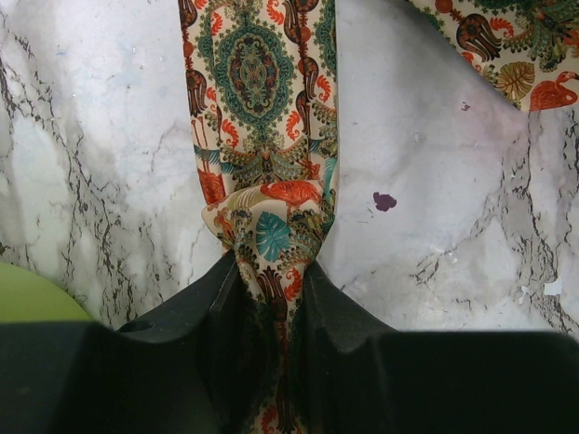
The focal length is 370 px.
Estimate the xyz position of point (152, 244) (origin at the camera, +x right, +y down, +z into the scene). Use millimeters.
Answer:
(-60, 12, 158)

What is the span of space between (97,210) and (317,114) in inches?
4.09

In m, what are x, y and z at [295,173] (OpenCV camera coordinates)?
(0.002, -0.017, 0.140)

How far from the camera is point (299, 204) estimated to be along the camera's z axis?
0.12 meters

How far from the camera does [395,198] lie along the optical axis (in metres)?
0.15

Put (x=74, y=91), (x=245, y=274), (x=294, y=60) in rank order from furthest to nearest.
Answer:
(x=74, y=91) > (x=294, y=60) > (x=245, y=274)

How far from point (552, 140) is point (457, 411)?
15.3 centimetres

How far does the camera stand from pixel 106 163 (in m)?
0.16

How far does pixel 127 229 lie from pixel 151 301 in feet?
0.11

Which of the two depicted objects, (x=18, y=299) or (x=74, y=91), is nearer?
(x=18, y=299)

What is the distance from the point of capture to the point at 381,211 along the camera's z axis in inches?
5.89

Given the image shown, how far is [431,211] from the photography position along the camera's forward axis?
148 mm

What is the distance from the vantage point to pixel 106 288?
16.0cm

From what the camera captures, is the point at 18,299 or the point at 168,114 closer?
the point at 18,299

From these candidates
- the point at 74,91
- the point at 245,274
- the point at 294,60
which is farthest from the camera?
the point at 74,91

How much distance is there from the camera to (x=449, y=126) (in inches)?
5.75

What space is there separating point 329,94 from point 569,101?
8.9cm

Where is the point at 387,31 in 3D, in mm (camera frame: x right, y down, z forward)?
(40, -75, 147)

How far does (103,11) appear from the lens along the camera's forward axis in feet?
0.51

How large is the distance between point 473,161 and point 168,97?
0.13m

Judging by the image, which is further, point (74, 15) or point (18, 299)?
point (74, 15)

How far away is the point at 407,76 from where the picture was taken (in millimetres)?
147

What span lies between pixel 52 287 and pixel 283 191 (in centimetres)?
11.2
